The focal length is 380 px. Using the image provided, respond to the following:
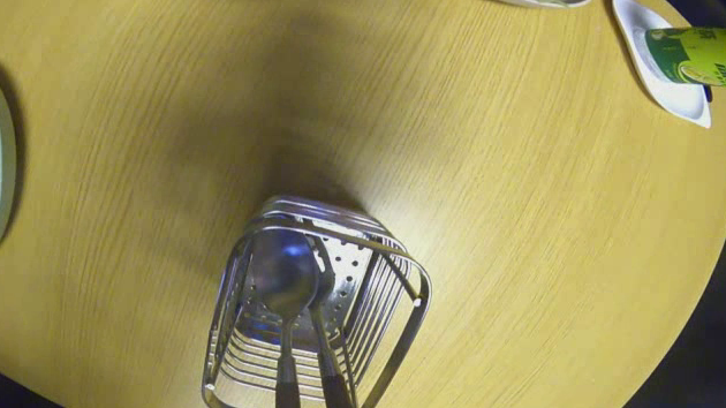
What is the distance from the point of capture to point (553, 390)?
0.271 m

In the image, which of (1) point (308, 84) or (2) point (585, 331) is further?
(2) point (585, 331)

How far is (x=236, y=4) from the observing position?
202 millimetres

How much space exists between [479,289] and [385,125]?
134 mm

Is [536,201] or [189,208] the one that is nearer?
[189,208]

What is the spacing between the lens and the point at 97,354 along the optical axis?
215mm

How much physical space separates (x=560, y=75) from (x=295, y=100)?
0.608 ft

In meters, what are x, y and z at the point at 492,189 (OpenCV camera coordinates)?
(0.082, -0.013, 0.231)

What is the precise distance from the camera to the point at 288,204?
0.196 m

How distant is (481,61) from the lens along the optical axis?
222 mm

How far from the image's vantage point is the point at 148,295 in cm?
21.5

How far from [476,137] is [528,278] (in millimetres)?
114

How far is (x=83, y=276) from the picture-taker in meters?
0.207

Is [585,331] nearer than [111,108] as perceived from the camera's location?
No

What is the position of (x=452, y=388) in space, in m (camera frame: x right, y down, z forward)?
(0.076, 0.157, 0.253)

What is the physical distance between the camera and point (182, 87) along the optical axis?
0.669ft

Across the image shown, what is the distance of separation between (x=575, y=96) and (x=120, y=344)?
0.392m
